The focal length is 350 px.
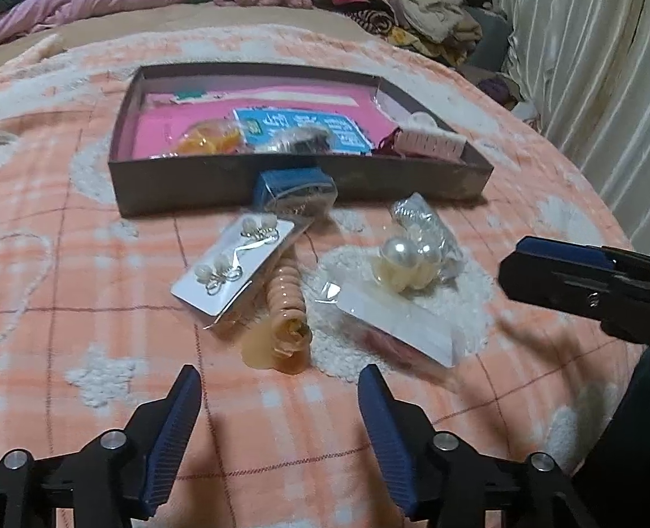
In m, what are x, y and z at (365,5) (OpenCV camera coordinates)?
(0.245, -1.249, 1.343)

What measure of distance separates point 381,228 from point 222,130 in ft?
0.470

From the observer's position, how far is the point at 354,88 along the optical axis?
413 millimetres

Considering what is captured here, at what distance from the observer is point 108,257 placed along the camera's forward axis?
0.543 feet

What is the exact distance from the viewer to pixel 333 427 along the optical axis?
145 mm

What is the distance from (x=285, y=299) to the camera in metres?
0.163

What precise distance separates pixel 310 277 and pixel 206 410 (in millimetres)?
94

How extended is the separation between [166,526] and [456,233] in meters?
0.268

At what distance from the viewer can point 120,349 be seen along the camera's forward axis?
0.450 feet

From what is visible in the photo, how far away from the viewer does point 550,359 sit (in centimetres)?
20.4

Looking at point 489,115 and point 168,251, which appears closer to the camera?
point 168,251

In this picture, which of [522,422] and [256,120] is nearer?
[522,422]

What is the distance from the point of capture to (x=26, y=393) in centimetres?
10.7

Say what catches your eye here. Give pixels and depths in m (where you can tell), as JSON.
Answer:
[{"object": "dark shallow box", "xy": [188, 187], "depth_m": 0.194}, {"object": "earring card", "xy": [233, 269], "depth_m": 0.163}, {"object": "small silvery packet", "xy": [423, 224], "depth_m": 0.238}, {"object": "orange spiral hair tie", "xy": [287, 314]}, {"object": "blue packet", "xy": [293, 187], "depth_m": 0.195}, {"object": "curtain", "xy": [589, 43]}]

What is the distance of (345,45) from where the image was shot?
667 millimetres

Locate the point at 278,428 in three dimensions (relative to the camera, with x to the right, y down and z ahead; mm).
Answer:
(-19, 71, 138)

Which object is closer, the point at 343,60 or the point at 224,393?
the point at 224,393

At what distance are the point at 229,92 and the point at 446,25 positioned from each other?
1.639 metres
